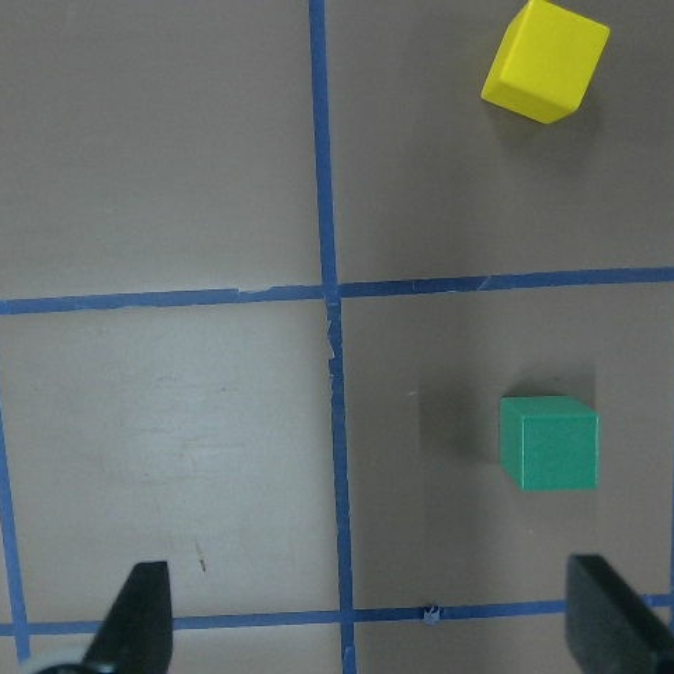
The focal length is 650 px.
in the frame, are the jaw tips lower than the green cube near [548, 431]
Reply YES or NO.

YES

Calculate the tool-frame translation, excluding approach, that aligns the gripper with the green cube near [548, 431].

13.2 cm to the right, then 2.7 cm down

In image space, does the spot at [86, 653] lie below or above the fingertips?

below

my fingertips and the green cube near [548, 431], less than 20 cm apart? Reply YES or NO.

NO

